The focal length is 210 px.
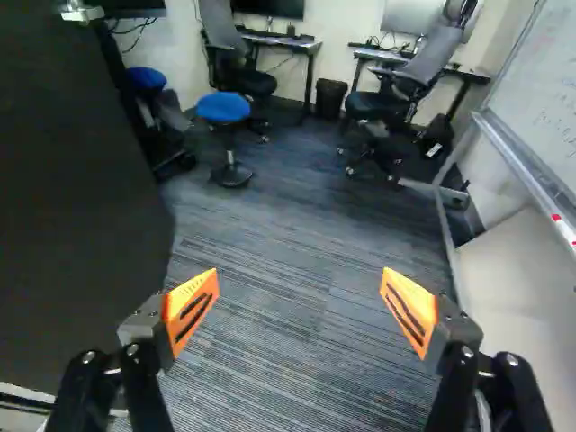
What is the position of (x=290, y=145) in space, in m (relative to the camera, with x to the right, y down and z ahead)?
(-0.060, -0.809, 2.211)

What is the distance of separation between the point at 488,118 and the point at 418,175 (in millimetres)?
824

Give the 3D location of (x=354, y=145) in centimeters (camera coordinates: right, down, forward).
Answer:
(63.1, -85.6, 233.5)

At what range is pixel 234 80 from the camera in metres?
1.819

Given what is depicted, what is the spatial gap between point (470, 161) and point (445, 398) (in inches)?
93.37

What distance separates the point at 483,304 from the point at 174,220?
1.723 metres

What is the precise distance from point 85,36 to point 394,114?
1.677 m

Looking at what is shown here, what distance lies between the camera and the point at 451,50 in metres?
1.349

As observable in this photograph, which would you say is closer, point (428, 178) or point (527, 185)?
point (527, 185)

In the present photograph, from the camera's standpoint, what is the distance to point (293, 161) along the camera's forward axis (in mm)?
1997

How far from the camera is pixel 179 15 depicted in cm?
194.3

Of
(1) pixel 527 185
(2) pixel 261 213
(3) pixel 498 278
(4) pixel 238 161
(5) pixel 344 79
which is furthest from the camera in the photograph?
(5) pixel 344 79

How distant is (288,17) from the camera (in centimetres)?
226.6

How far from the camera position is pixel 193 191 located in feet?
5.177

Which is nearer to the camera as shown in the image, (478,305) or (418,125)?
(478,305)

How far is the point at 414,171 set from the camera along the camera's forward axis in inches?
82.06

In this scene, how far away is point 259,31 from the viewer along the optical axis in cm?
243.5

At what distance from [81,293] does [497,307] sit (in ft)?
4.967

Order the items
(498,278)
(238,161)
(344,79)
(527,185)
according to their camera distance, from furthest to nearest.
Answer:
(344,79)
(238,161)
(498,278)
(527,185)

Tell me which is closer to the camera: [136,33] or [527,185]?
[527,185]

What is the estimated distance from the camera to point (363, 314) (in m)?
1.061

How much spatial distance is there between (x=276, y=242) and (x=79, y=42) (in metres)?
1.095

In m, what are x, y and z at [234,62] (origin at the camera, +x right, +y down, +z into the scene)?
(-0.599, -1.572, 2.077)
